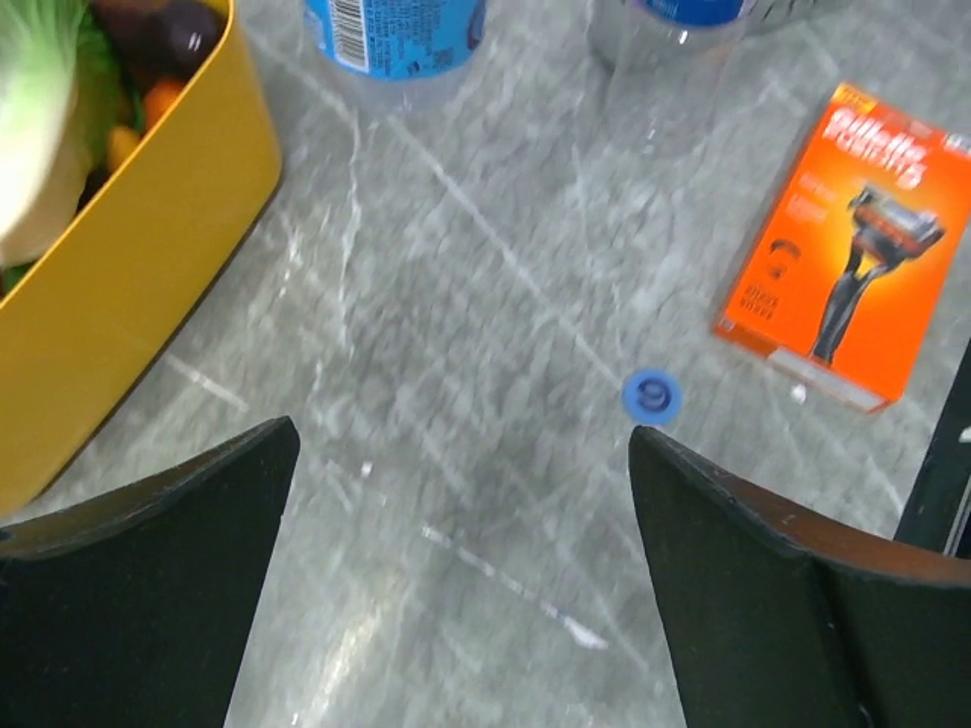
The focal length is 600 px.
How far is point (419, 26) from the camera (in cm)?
19.2
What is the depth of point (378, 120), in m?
0.399
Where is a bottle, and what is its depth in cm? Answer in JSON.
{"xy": [665, 49], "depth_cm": 31.4}
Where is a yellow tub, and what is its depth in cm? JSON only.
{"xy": [99, 307], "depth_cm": 27.1}
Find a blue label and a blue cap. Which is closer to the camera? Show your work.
Blue label: at (383, 38), depth ≈ 19.4 cm
Blue cap: at (653, 393), depth ≈ 33.3 cm
Depths: 19.4 < 33.3
Answer: blue label
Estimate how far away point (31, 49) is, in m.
0.249
